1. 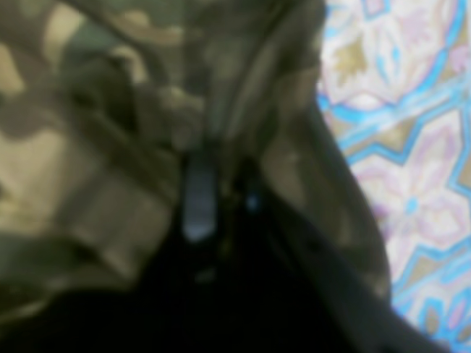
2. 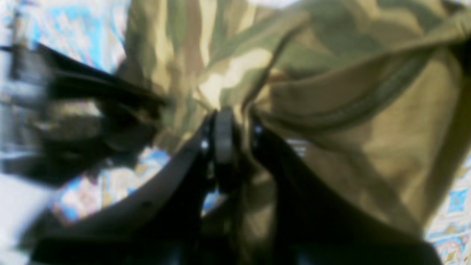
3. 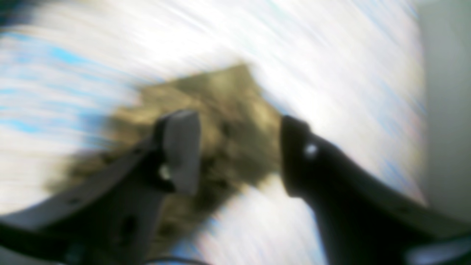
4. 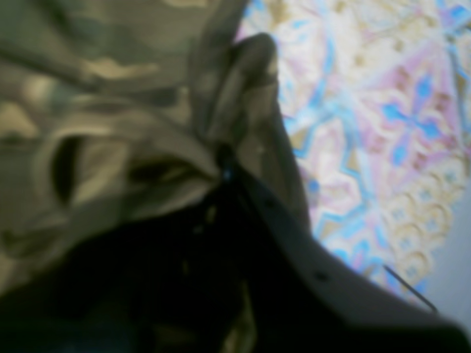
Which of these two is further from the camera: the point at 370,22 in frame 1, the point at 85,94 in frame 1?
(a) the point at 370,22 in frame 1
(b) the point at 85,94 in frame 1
(a)
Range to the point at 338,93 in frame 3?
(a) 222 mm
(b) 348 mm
(b)
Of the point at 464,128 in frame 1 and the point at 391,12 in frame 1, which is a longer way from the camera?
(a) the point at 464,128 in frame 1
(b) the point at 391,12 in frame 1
(a)
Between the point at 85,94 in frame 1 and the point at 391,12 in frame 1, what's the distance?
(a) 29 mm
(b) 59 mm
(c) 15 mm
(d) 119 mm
(d)
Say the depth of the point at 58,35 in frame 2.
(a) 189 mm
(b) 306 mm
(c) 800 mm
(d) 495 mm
(a)
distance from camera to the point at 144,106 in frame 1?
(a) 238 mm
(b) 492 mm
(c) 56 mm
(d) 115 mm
(d)
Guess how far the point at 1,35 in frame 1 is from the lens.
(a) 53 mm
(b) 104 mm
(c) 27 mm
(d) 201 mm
(b)
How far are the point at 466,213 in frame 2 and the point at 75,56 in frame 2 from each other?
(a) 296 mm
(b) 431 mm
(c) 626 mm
(b)
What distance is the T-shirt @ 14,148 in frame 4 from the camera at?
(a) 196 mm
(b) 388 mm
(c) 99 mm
(c)
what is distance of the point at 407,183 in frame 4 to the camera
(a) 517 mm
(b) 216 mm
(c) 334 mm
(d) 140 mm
(b)
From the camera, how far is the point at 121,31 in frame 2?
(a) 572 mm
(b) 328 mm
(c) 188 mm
(c)
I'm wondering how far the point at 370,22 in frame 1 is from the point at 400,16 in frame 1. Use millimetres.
14 mm.
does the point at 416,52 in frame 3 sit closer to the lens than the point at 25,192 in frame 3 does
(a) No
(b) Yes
(a)
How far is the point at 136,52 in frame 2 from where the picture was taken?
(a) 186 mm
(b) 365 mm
(a)
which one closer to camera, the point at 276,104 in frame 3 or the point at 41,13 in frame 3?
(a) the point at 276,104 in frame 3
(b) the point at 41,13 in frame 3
(b)
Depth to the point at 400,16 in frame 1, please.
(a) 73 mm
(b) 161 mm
(b)
